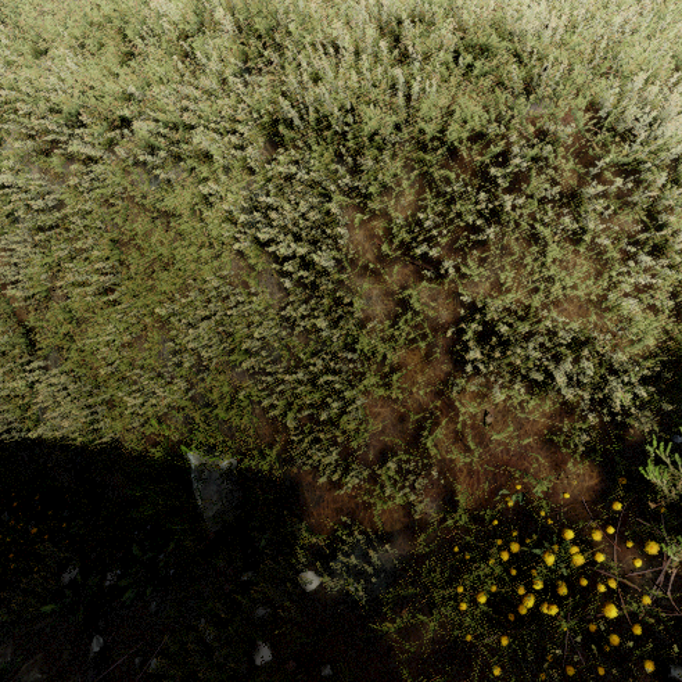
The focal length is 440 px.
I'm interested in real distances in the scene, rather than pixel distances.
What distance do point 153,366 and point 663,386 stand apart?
122 inches

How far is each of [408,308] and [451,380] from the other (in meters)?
0.48

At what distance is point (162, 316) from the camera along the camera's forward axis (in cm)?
311

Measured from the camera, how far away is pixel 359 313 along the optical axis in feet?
8.25

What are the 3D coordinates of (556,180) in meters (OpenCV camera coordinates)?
(1.14, -0.85, 2.23)

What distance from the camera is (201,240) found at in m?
2.78

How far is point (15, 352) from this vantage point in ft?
11.2

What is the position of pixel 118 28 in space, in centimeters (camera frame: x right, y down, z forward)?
(-128, -181, 265)

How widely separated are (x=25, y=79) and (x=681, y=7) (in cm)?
388

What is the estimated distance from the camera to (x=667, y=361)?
2148 mm

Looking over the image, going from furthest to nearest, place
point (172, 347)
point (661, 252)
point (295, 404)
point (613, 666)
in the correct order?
1. point (172, 347)
2. point (295, 404)
3. point (661, 252)
4. point (613, 666)

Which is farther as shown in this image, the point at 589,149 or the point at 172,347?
the point at 172,347

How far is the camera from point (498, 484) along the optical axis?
7.85 ft

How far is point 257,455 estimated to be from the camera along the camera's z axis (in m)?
2.86

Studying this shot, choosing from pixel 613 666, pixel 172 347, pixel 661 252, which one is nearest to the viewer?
pixel 613 666

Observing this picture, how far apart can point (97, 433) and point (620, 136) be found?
3874 millimetres

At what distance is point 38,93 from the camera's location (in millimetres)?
2978

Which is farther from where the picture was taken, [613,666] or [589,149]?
[589,149]

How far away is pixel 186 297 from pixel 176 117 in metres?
1.07

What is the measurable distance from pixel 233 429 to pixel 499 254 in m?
1.99

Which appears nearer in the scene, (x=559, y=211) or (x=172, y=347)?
(x=559, y=211)

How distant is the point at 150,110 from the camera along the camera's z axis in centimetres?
276

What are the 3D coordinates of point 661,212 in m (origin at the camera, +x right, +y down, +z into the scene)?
(1.64, -0.65, 2.11)
